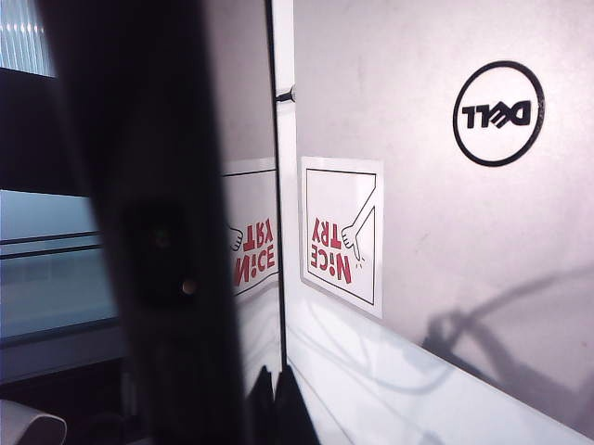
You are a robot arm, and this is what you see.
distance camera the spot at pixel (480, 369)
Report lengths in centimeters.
18.6cm
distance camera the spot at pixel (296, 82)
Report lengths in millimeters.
299mm
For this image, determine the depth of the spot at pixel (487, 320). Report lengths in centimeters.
17.9cm
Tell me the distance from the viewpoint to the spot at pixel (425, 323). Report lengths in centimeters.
21.1cm
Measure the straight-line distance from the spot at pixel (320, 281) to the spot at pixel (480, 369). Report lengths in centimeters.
13.2cm
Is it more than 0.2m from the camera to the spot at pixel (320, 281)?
Yes
